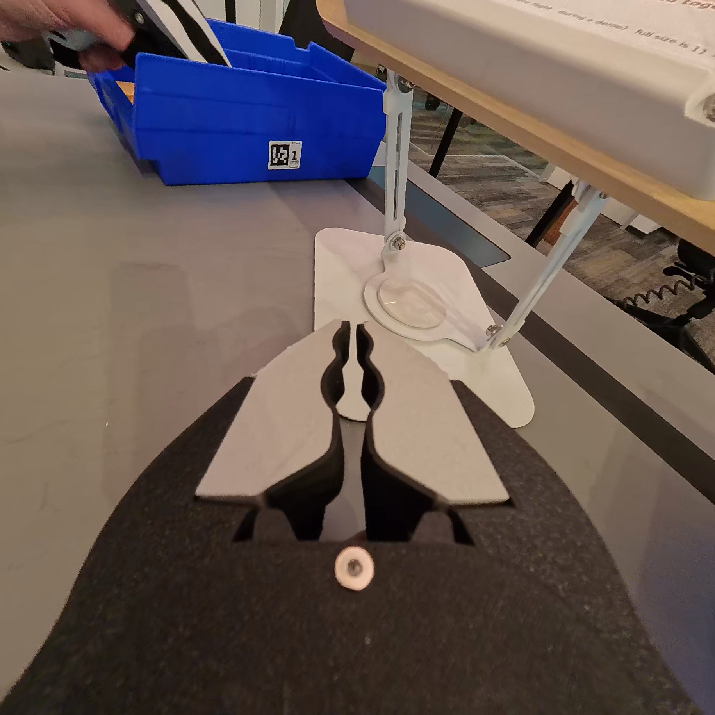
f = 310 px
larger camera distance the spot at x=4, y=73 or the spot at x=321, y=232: The spot at x=4, y=73
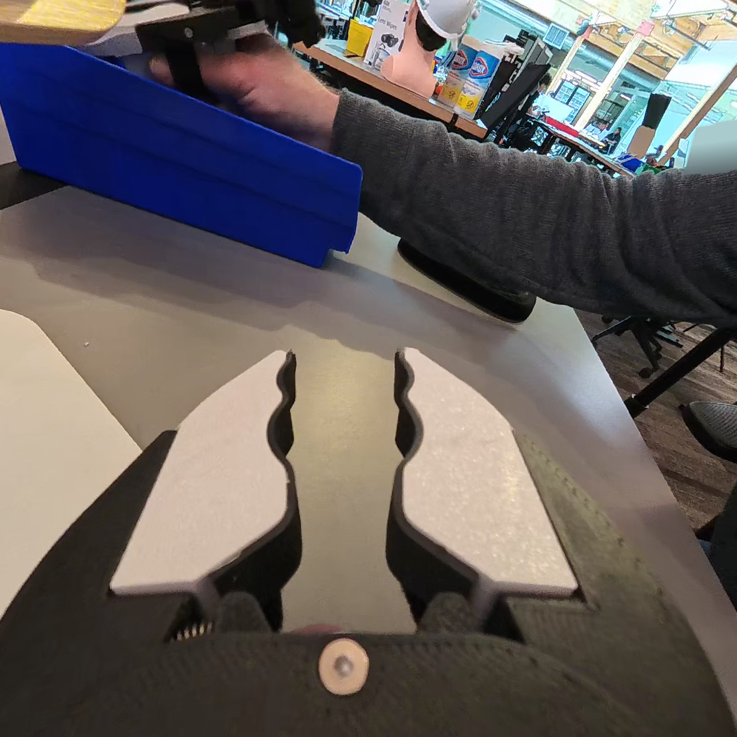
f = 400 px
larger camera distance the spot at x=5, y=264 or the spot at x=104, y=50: The spot at x=104, y=50
